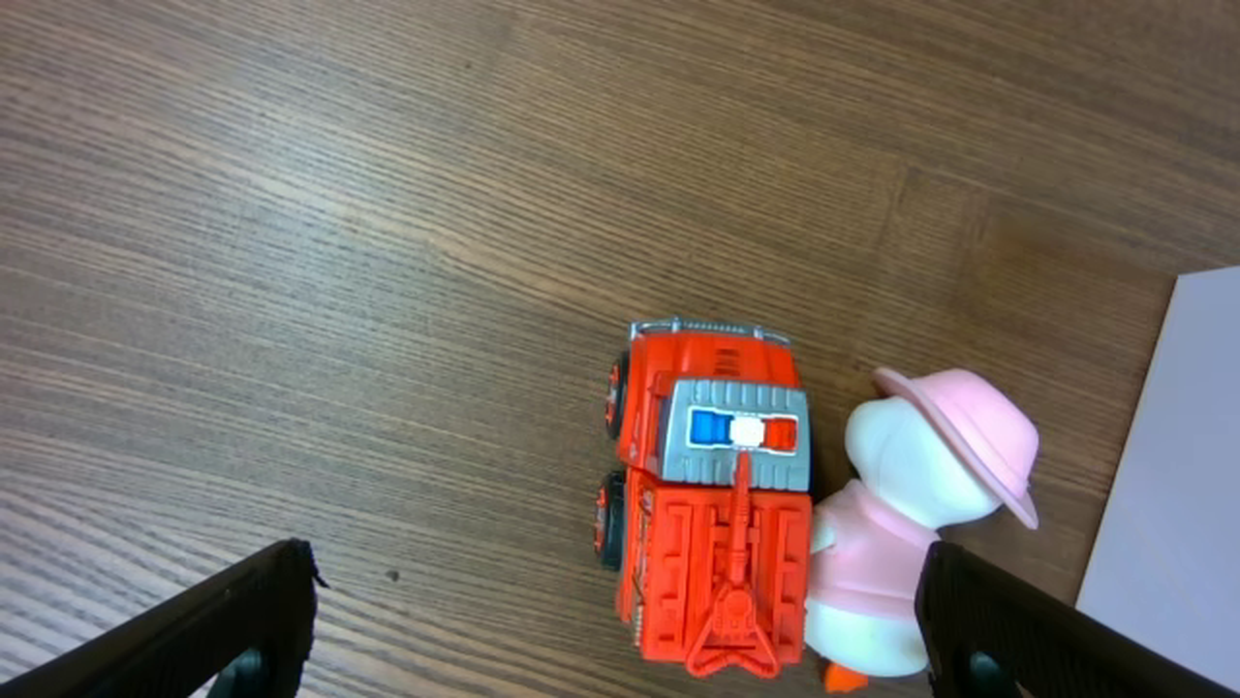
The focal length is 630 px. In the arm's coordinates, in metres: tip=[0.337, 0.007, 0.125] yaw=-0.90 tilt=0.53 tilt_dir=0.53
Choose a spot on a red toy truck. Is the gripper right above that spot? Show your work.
Red toy truck: pixel (704, 503)
Where the gripper would land: (589, 467)
Gap right in the image ≈ 0.029 m
Gap up in the image ≈ -0.002 m
Image right, in the arm's axes = (cos(yaw), sin(yaw)) = (cos(-0.90), sin(-0.90)) = (0.622, -0.783)
Image up, in the arm's axes = (-sin(yaw), cos(yaw)) = (0.783, 0.622)
Move = gap right × image right + gap up × image up = 0.029 × (0.622, -0.783) + (-0.002) × (0.783, 0.622) = (0.016, -0.024) m
New position = tip + move = (0.337, 0.007) + (0.016, -0.024) = (0.353, -0.017) m
Length of the move = √(0.016² + (-0.024)²) = 0.029 m
Lined up (within 0.02 m)? 0.029 ≥ 0.02, so no
